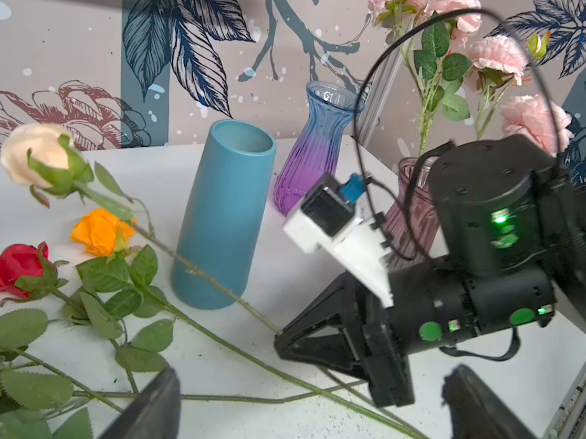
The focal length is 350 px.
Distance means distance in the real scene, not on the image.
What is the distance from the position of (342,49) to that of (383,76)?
6.50 inches

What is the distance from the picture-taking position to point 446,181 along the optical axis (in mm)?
206

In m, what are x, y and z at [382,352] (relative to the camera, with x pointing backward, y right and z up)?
(-0.234, 0.058, -0.079)

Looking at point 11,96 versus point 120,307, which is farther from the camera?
point 11,96

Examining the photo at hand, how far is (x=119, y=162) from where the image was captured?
63.8 centimetres

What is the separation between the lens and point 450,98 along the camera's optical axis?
431 millimetres

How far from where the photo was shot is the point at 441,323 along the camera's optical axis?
0.244 metres

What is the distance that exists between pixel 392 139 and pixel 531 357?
0.597 m

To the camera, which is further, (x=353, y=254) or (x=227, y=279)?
(x=227, y=279)

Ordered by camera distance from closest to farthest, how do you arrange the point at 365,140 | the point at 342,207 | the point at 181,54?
the point at 342,207 → the point at 181,54 → the point at 365,140

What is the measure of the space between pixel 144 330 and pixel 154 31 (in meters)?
0.461

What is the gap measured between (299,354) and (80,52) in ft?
1.821

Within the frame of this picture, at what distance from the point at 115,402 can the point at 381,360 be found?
0.895 ft

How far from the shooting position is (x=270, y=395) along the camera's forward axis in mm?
413

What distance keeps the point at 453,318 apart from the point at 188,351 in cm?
30.1

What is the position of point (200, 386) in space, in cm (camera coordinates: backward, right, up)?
(-40.1, -9.6, -16.3)

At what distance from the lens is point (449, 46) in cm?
43.3

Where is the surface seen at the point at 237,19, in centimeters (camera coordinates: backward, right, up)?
(-66.3, -10.8, 36.7)

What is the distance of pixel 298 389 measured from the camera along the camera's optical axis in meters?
0.426

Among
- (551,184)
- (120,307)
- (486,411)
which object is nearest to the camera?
(486,411)

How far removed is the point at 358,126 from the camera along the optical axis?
1032mm

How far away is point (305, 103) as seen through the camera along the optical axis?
883mm

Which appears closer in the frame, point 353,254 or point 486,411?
point 486,411
